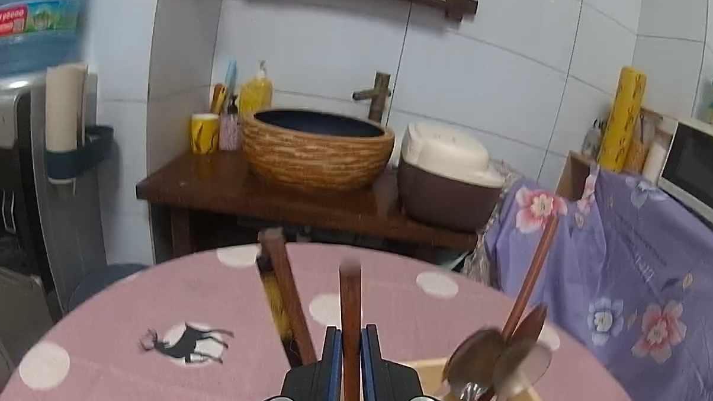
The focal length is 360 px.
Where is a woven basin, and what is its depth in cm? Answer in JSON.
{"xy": [292, 147], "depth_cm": 72.7}
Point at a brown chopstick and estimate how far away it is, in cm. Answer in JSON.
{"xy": [269, 238], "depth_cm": 15.1}
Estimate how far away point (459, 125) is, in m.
1.121
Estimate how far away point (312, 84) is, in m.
1.056
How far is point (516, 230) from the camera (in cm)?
77.3
